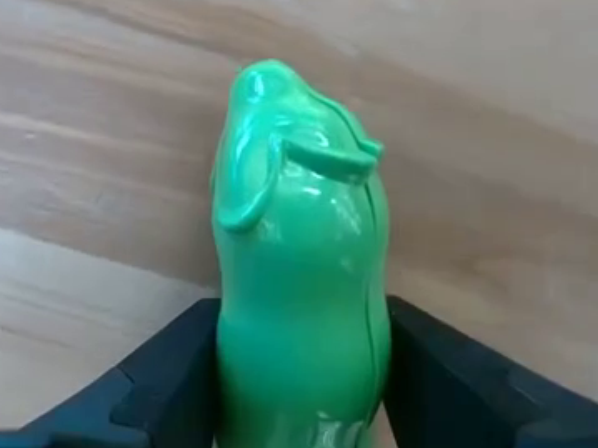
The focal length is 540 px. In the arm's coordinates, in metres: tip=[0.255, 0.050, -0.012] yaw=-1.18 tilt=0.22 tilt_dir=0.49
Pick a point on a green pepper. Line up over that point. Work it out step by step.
Green pepper: pixel (297, 317)
Spot straight below the gripper: (301, 319)
Offset right in the image ≈ -0.003 m
Offset up in the image ≈ 0.010 m
Image right, in the arm's axes = (cos(yaw), sin(yaw)) = (cos(-1.18), sin(-1.18)) = (0.381, -0.925)
Image up, in the arm's axes = (-sin(yaw), cos(yaw)) = (0.925, 0.381)
Move = offset right · image right + offset up · image up = -0.003 · (0.381, -0.925) + 0.010 · (0.925, 0.381) = (0.008, 0.007) m
Goal = tip + move = (0.255, 0.050) + (0.008, 0.007) = (0.263, 0.057) m
Length of the move = √(0.008² + 0.007²) = 0.011 m
Lined up already (within 0.02 m)? 0.011 < 0.02, so yes
